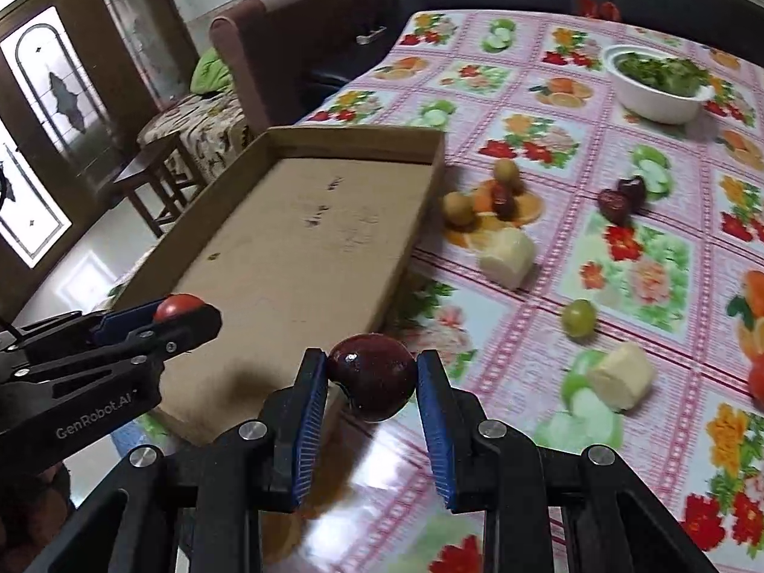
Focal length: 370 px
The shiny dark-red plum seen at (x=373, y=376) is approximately 2.5 centimetres in width.
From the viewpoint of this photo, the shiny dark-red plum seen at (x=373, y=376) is 11.4 centimetres away.
